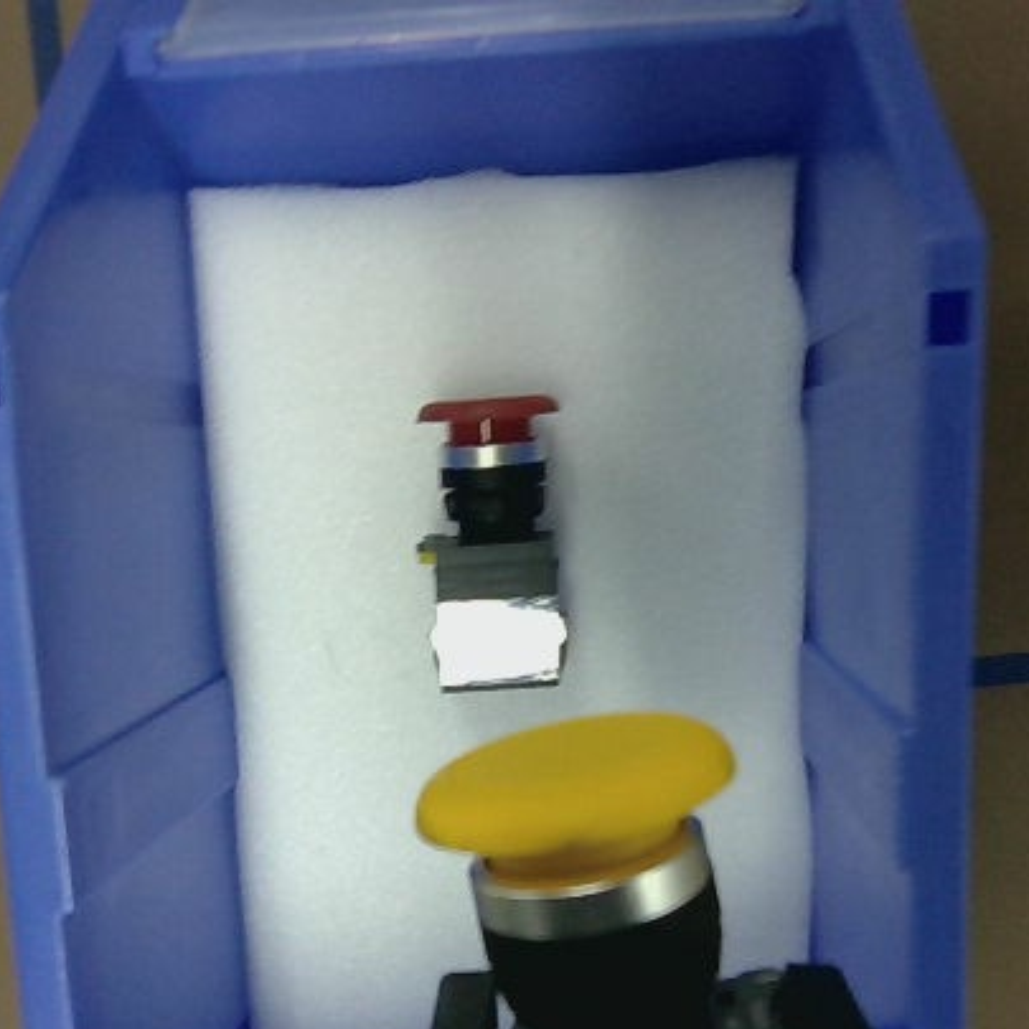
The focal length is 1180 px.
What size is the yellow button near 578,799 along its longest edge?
About 4.2 centimeters, I think.

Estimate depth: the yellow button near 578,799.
Around 15.0 centimeters.

